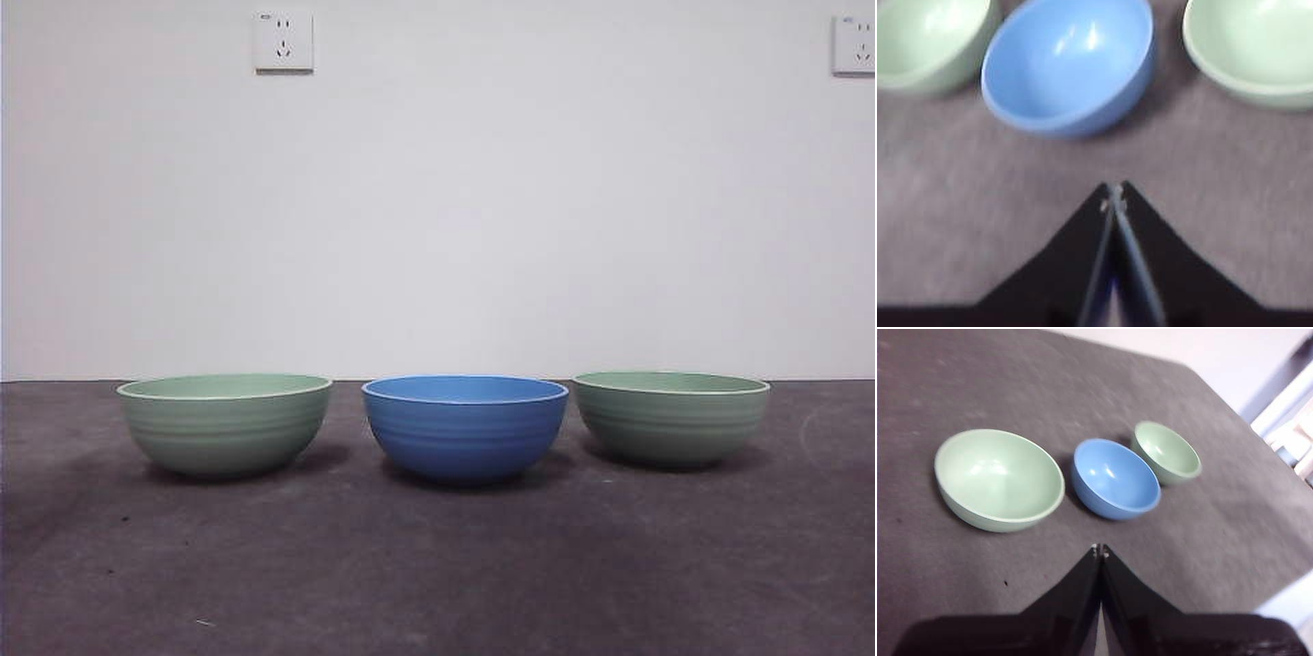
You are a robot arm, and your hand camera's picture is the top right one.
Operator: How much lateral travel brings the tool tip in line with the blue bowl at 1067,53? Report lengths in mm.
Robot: 39 mm left
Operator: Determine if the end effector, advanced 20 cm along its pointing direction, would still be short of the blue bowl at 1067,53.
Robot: Yes
